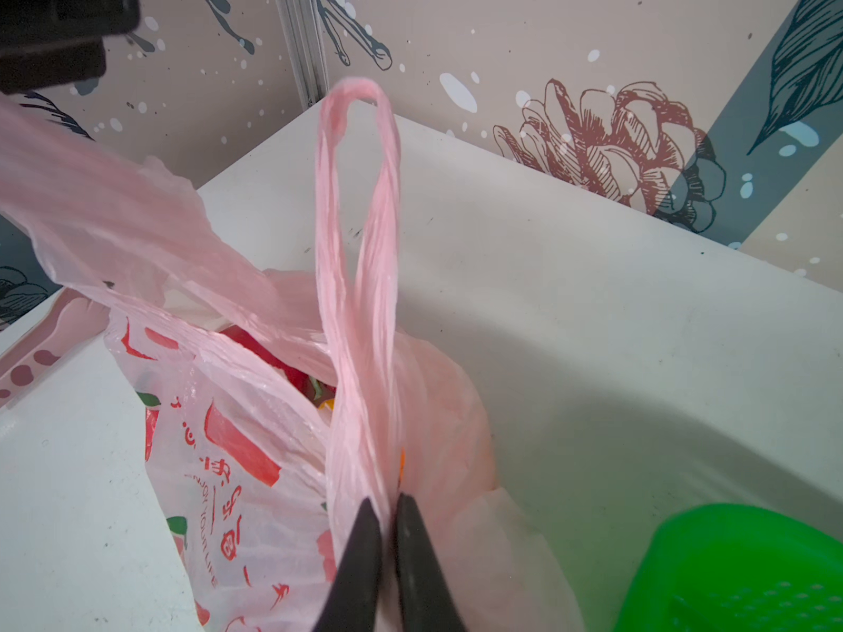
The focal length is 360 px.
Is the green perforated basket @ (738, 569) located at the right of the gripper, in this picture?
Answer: yes
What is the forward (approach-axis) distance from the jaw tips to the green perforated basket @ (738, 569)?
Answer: approx. 48 millimetres
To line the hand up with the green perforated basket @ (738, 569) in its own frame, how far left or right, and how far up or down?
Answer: 190 millimetres to the right, 115 millimetres down
